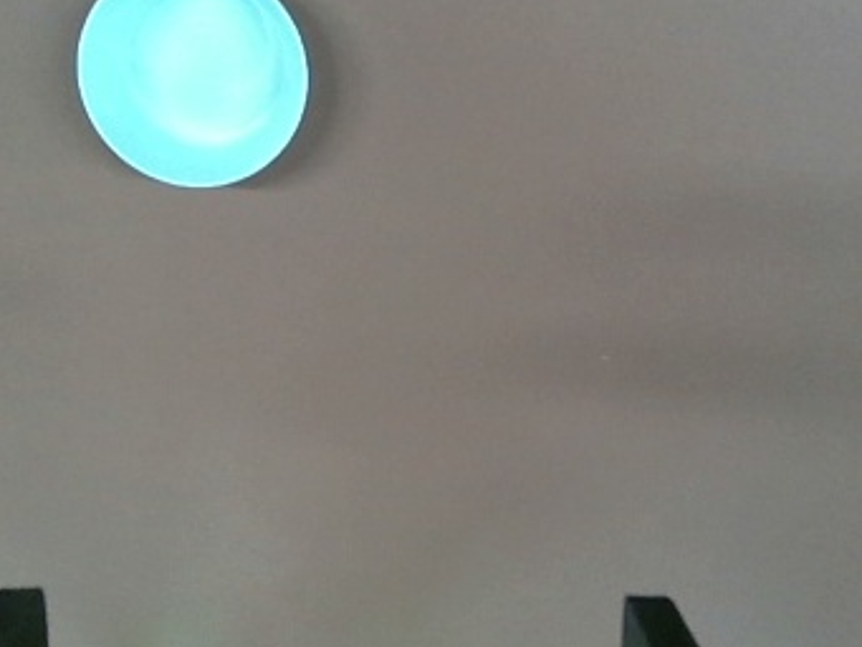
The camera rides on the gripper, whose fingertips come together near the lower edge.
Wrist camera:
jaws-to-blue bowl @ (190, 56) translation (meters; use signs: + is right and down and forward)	[-0.107, -0.129, 0.402]
